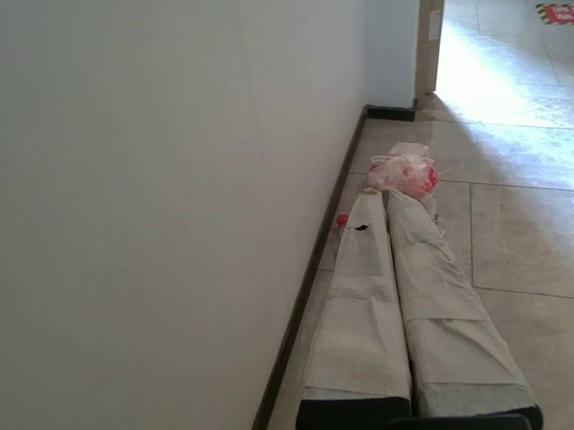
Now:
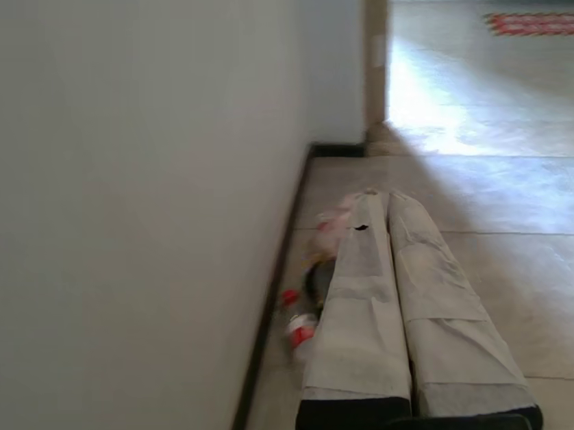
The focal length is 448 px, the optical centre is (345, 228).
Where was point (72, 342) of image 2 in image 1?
[223, 163]
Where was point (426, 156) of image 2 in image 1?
[469, 123]
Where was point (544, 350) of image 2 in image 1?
[559, 277]
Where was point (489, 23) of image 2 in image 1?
[540, 12]
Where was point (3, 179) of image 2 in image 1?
[206, 40]
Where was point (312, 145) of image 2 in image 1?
[366, 107]
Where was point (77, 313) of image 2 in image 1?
[227, 147]
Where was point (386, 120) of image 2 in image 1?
[433, 92]
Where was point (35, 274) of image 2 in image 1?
[213, 107]
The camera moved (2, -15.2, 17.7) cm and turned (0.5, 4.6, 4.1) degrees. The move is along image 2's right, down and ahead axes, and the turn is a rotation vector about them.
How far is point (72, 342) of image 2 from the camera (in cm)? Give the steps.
Same point in image 1: (223, 163)
Lens distortion: small
With the camera's turn undone = (223, 163) rotated by (-0.5, -4.6, -4.1) degrees = (179, 176)
Shift in y = 176 - 342 = -166 px
Pixels from centre = 176 - 228 = -52 px
Depth = (focal length × move down - pixels from centre × move ahead) / shift = (448 × (-15.2) - (-52) × 17.7) / (-166) = (-6809.6 - (-920.4)) / (-166) = -5889.2 / (-166) = 35.5 cm
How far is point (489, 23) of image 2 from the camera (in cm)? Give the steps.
Same point in image 1: (540, 12)
Lens distortion: small
With the camera's turn undone = (540, 12) rotated by (-0.5, -4.6, -4.1) degrees = (483, 11)
Shift in y = 11 - 23 = -12 px
Pixels from centre = 11 - 228 = -217 px
Depth = (focal length × move down - pixels from centre × move ahead) / shift = (448 × (-15.2) - (-217) × 17.7) / (-12) = (-6809.6 - (-3840.9)) / (-12) = -2968.7 / (-12) = 247.4 cm
